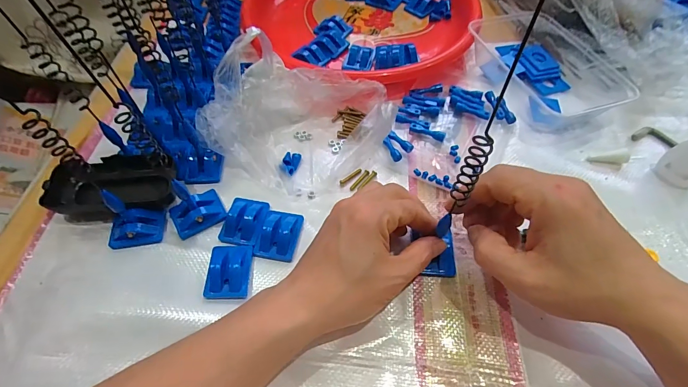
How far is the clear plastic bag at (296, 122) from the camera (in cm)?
33.8
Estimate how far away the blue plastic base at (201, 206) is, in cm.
29.7
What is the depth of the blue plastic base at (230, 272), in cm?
28.4
